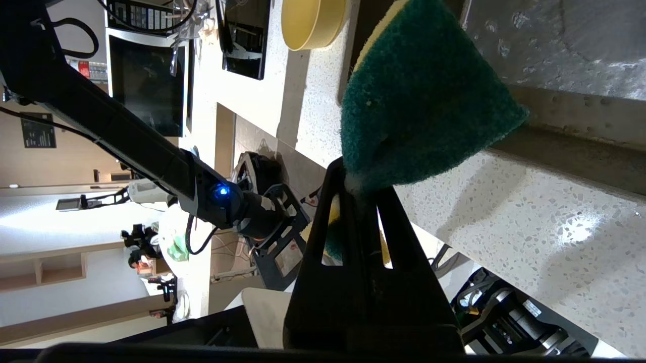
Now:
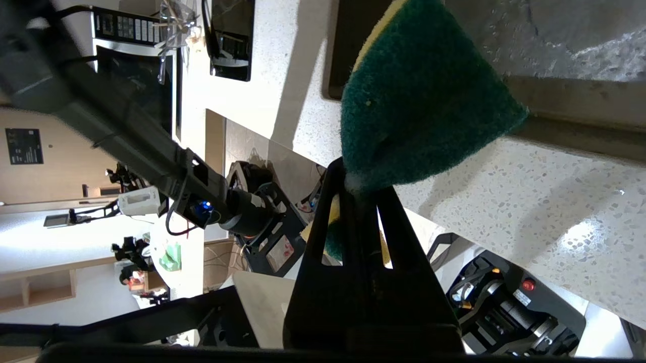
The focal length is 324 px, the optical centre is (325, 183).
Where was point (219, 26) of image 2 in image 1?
[233, 18]
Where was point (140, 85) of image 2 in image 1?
[152, 73]
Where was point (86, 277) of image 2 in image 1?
[96, 259]
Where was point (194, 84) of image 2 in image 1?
[206, 77]
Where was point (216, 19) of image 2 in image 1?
[230, 12]
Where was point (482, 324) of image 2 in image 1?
[489, 332]
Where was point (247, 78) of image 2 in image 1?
[260, 76]
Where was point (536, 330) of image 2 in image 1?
[544, 342]
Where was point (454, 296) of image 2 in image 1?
[461, 301]
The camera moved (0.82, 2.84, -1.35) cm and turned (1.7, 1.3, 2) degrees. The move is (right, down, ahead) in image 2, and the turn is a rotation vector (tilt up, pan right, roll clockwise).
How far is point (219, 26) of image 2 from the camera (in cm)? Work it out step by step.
Same point in image 1: (233, 18)
Lens distortion: small
With the camera's turn undone = (233, 18) rotated by (-1.7, -1.3, -2) degrees = (221, 32)
Parallax in y = 32 - 26 = 6 px, too small to triangulate
Depth ≈ 87.9 cm
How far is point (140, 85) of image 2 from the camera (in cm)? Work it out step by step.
Same point in image 1: (152, 73)
Lens distortion: small
With the camera's turn undone = (152, 73) rotated by (-1.7, -1.3, -2) degrees = (141, 89)
Parallax in y = 89 - 85 = 4 px, too small to triangulate
Depth ≈ 120.5 cm
